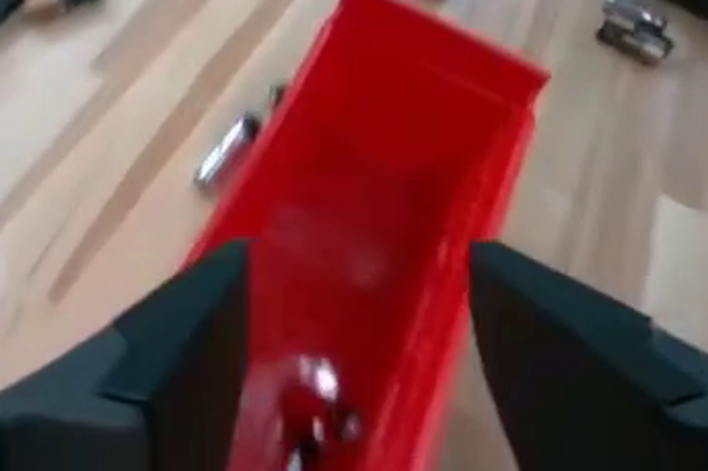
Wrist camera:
Do we move right or left to line up with the silver battery seen at [210, 173]? Reply in plain English.
Answer: Should be left.
Suppose you drive the end effector forward by 370 millimeters. Would you still come up short of the silver battery seen at [210, 173]?
Answer: nope
